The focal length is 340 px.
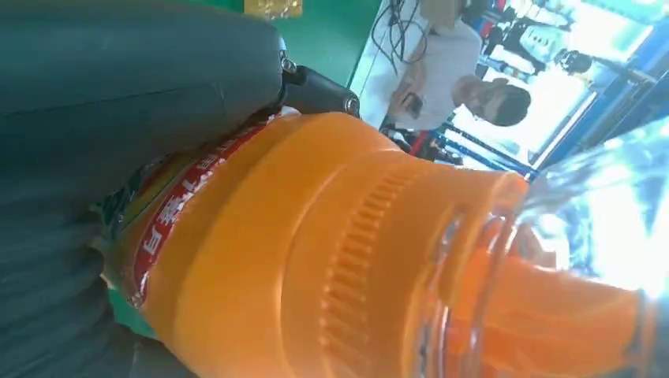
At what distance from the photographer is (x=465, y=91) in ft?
4.802

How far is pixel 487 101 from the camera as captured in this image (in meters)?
1.357

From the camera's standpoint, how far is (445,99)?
1546 mm
